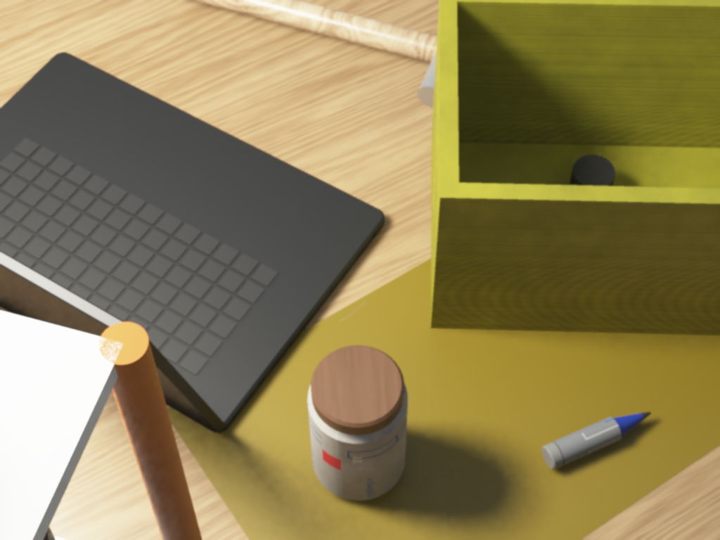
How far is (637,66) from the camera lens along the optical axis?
3.474 ft

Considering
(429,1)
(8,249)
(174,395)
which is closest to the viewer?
(174,395)

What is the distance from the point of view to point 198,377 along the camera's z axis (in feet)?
3.300

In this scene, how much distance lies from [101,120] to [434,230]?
0.335 meters

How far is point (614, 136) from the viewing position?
1131mm

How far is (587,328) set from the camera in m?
1.036

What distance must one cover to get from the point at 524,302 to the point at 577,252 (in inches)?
2.95

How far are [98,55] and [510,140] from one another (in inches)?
15.09

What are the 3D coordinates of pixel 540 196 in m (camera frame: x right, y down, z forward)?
(0.123, -0.050, 0.902)

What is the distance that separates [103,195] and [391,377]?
347mm

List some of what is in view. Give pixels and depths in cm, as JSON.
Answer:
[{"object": "jar", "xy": [358, 422], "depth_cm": 86.6}, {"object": "laptop", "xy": [166, 233], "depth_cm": 108.2}]

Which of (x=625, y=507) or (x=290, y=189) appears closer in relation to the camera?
(x=625, y=507)

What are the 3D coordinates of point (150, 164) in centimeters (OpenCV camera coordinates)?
(-17.8, -9.0, 112.2)

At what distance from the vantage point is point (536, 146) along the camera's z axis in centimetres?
114.2

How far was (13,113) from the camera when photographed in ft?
3.790

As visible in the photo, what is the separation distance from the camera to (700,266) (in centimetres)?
96.0

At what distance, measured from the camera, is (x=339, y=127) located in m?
1.160

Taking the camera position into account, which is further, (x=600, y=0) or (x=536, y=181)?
(x=536, y=181)
